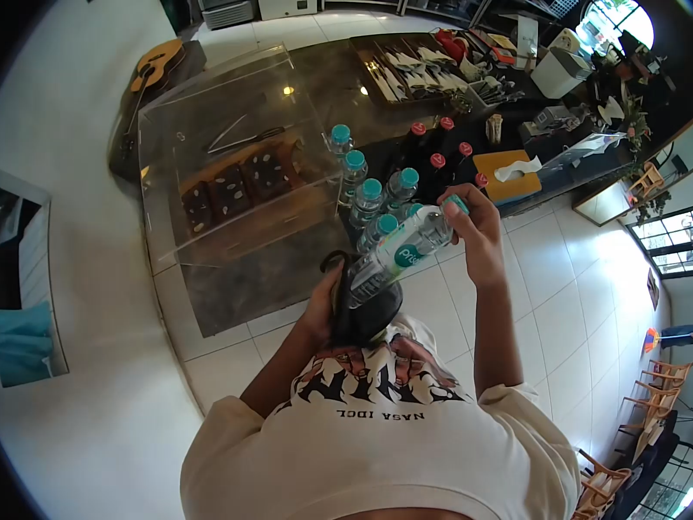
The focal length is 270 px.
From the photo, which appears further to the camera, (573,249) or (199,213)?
(573,249)

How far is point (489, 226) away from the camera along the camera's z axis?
0.285 meters

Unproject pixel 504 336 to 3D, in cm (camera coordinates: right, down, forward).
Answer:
(22.2, 10.9, 31.7)

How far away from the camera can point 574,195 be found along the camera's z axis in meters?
1.586

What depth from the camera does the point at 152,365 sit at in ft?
3.563

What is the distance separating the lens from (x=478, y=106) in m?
0.580

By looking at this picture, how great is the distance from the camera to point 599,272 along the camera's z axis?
1.585 metres

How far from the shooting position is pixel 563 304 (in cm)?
154.1

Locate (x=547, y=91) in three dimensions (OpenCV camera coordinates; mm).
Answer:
(696, -612, 589)

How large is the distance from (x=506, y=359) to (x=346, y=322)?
250 millimetres

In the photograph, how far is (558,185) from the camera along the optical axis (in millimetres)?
679

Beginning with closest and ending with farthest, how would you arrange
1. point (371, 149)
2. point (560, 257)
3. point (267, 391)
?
point (267, 391) < point (371, 149) < point (560, 257)

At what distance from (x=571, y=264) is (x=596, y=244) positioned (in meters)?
0.500

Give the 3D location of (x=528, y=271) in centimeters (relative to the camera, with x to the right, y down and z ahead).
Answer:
(127.0, 7.4, 154.9)

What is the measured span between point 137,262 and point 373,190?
171.0 centimetres

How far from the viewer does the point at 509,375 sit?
32.5 cm

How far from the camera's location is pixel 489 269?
28.4 cm

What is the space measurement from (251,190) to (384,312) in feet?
0.980

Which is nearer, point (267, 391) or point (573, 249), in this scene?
point (267, 391)

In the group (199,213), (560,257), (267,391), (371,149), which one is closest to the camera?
(267,391)

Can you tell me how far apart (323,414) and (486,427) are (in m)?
0.165

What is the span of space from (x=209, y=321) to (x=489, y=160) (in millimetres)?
805
